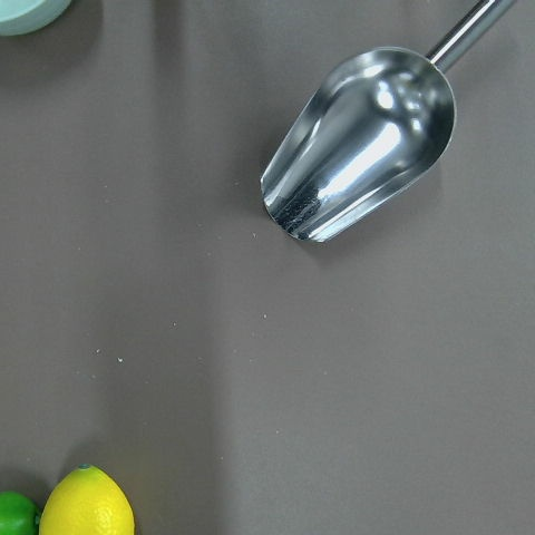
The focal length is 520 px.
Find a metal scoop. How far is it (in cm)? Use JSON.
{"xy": [359, 144], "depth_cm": 37.0}
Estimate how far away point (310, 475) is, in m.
0.381
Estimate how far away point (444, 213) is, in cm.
38.4
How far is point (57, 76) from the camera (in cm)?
42.9
